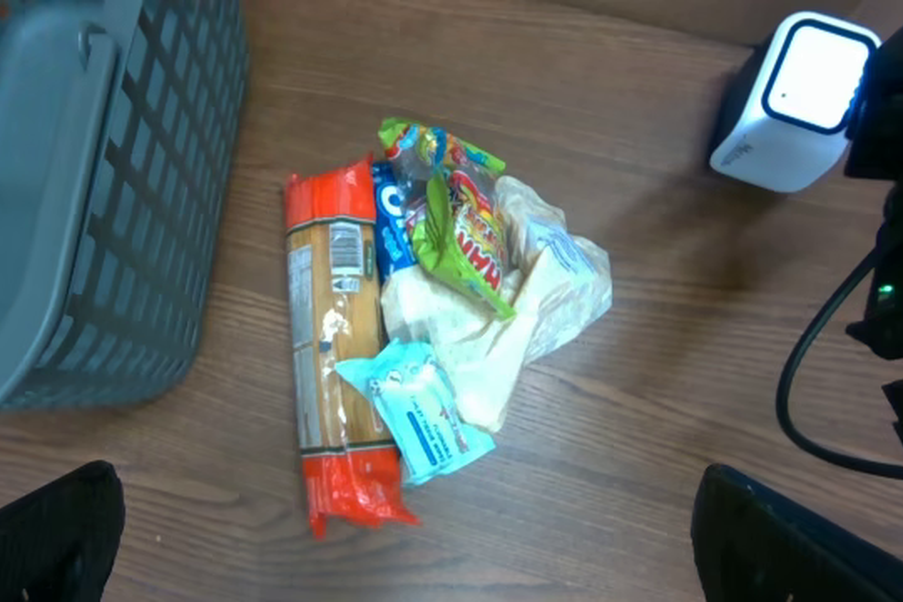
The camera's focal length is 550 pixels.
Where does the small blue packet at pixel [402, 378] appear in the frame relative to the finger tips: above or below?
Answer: In the frame, the small blue packet at pixel [402, 378] is above the finger tips.
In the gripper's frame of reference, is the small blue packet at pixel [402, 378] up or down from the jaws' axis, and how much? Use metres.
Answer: The gripper's vertical error to the small blue packet at pixel [402, 378], expressed in its own frame, is 0.150 metres down.
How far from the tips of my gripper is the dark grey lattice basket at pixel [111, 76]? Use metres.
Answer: roughly 0.229 metres
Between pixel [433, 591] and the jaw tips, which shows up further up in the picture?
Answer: In the picture, the jaw tips appear further up.
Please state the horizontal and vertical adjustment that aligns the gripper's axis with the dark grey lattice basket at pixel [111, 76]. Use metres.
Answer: Go 0.126 metres to the left and 0.057 metres up.
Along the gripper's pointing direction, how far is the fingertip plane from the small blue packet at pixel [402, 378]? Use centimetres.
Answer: About 25.7 centimetres, forward only.
